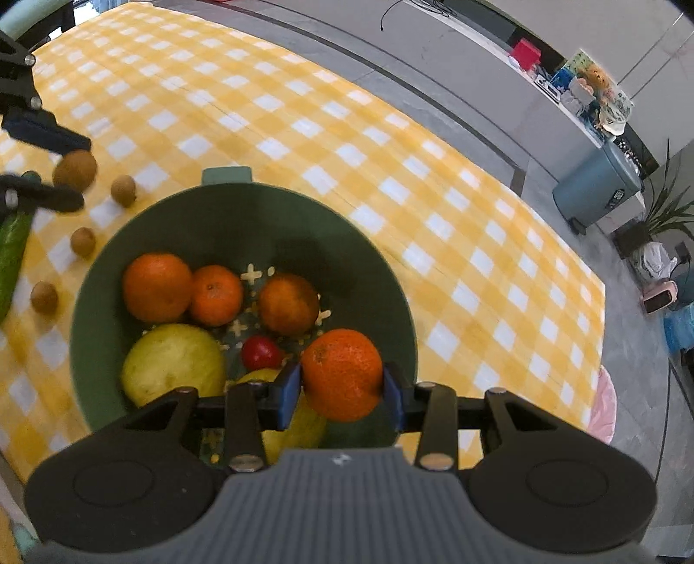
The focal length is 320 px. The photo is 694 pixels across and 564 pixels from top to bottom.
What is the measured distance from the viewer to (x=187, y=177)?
26.9 centimetres

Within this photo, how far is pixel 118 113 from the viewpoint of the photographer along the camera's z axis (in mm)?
272

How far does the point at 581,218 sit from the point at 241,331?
149.6 centimetres

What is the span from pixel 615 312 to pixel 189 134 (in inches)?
65.06

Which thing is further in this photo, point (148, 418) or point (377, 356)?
point (377, 356)

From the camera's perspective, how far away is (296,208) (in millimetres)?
202

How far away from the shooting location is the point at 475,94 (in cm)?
121.3

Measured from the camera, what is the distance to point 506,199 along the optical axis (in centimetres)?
39.7

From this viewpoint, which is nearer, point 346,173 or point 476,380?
point 476,380

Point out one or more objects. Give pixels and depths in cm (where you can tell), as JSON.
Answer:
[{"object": "yellow checked cloth", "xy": [329, 130], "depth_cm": 34.4}, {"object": "small red fruit", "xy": [260, 352], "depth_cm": 21.1}, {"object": "green cucumber", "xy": [11, 255]}, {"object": "green bowl", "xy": [243, 204], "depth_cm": 19.8}]

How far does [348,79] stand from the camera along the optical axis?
3.584ft

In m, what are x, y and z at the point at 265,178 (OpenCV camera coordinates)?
(-0.073, -0.109, 0.293)

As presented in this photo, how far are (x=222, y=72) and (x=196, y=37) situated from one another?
0.138 metres

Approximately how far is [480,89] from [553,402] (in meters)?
1.430

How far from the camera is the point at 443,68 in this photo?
119.0 cm

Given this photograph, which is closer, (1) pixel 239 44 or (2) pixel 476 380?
(2) pixel 476 380

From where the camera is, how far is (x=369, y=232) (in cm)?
30.4

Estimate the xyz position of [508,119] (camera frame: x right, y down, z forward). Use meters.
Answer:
(0.772, -0.806, 1.212)
